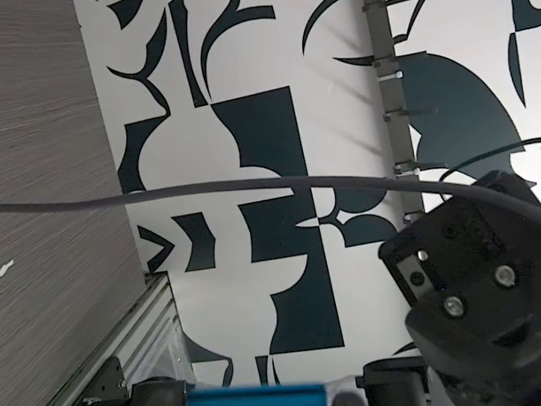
How far from the spot at [445, 26] is the spot at [253, 103] in cm? Answer: approximately 30.9 cm
please estimate depth for the spot at [187, 169]
Use cm. Answer: approximately 86.0 cm
Depth estimate for the spot at [253, 103], please. Use cm. Answer: approximately 80.8 cm
Depth reading at the spot at [135, 78] in cm? Answer: approximately 82.8 cm
Tell me how far into the scene the spot at [181, 49] sits, measured from the camera. Use cm. Answer: approximately 80.1 cm
closest to cam between the spot at [16, 133] and the spot at [445, 26]? Answer: the spot at [16, 133]
What depth does the camera see the spot at [184, 152] at in cm? Answer: approximately 85.2 cm
